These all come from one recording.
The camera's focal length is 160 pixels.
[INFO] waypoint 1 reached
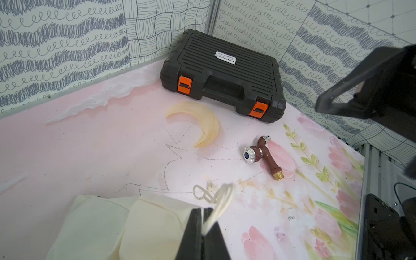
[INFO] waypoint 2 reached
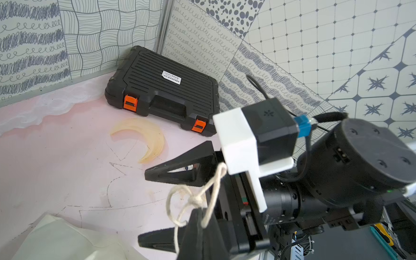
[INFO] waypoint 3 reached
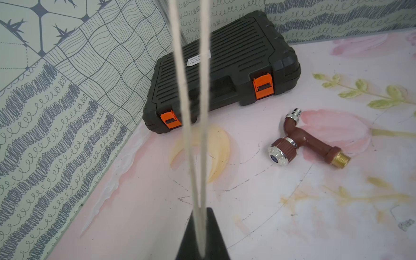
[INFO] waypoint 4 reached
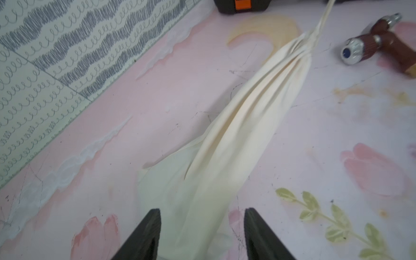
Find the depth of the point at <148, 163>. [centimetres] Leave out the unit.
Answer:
32.7
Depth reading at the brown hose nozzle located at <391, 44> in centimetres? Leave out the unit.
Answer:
25.5
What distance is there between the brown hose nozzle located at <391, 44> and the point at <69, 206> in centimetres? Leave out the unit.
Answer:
65.8
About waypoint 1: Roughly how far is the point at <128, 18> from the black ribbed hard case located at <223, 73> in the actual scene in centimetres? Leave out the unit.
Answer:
30.1
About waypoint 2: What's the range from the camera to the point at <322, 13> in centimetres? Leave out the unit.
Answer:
47.1
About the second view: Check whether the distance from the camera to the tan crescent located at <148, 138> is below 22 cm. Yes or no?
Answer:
No
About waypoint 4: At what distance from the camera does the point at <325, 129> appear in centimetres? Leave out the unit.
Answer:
25.8
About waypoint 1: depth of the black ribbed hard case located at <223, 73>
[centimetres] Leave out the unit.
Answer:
47.6
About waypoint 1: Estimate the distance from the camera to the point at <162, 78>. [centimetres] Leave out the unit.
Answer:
44.7
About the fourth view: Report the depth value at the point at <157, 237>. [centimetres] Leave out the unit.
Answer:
9.3
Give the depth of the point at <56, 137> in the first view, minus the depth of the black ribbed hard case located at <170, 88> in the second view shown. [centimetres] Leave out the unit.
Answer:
-21.4
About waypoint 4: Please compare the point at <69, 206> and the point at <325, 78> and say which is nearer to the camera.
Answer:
point at <325, 78>
